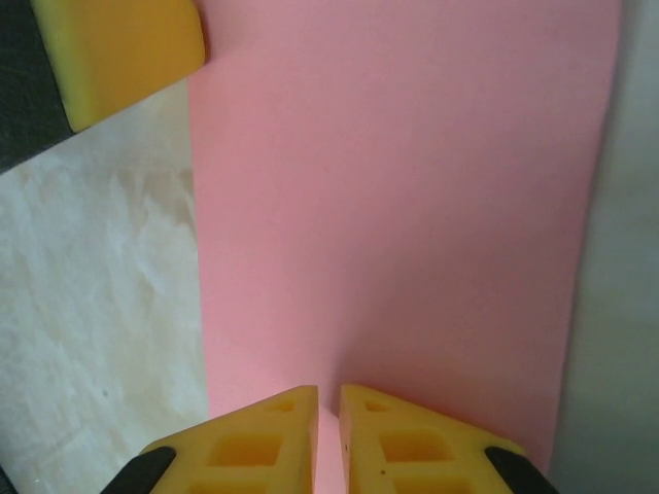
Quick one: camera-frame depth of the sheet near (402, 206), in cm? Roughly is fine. 8
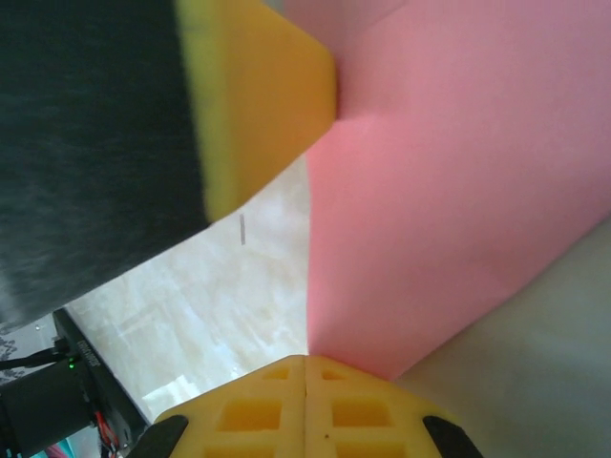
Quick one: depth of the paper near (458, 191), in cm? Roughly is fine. 7
